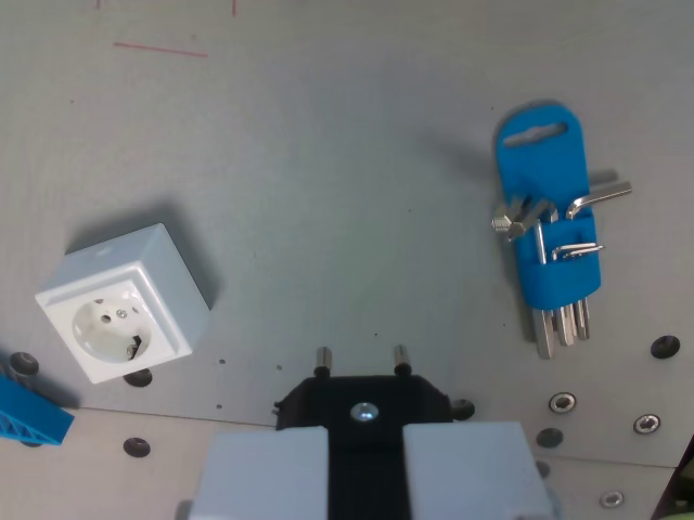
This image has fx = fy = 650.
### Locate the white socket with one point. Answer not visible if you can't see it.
<125, 302>

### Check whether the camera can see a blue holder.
Yes

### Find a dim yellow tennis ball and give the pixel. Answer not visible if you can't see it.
not visible

